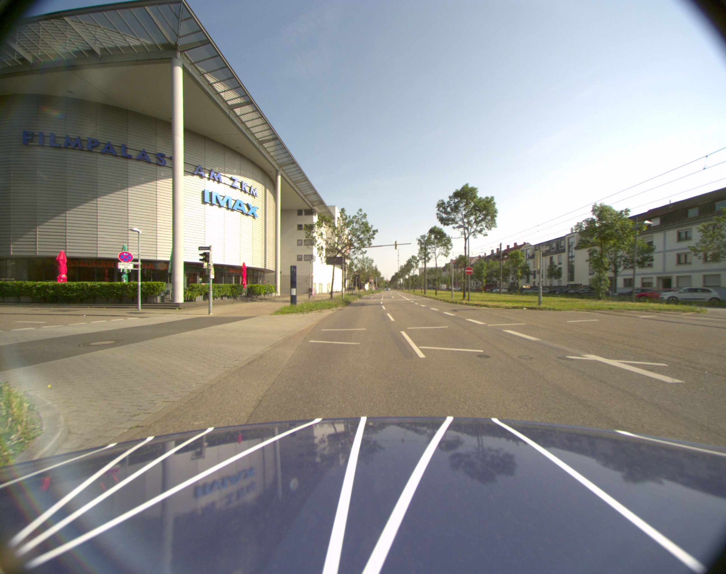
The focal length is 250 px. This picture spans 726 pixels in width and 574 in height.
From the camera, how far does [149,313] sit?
47.2 ft

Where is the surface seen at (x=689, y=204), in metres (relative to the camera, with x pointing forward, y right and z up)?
(36.46, 46.48, 12.21)

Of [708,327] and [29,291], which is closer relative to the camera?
[708,327]

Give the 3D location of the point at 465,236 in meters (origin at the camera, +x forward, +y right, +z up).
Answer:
(22.40, 8.86, 4.68)

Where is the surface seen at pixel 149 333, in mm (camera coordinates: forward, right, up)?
(8790, -7420, -1489)

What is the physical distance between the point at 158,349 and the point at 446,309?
1975 cm

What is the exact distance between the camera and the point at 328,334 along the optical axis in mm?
9093

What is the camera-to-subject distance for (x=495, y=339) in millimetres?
9101

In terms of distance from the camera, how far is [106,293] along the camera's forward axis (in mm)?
16528

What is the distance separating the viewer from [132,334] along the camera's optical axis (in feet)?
27.7

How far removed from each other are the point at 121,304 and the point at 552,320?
26.0 meters

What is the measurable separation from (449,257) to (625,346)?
97.4 ft

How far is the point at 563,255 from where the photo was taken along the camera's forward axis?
55.5m

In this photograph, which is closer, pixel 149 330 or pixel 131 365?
pixel 131 365

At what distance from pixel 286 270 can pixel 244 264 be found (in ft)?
70.9

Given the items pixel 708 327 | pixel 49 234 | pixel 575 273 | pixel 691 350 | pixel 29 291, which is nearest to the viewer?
pixel 691 350

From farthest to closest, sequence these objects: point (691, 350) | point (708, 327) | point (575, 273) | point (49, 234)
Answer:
point (575, 273) > point (49, 234) > point (708, 327) > point (691, 350)

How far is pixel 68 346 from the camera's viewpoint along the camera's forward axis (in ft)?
22.1

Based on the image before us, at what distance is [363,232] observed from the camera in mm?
20921

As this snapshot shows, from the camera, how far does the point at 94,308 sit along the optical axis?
646 inches

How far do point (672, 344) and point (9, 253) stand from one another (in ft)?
128

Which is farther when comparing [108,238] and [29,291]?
[108,238]

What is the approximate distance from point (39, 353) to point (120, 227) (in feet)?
69.0
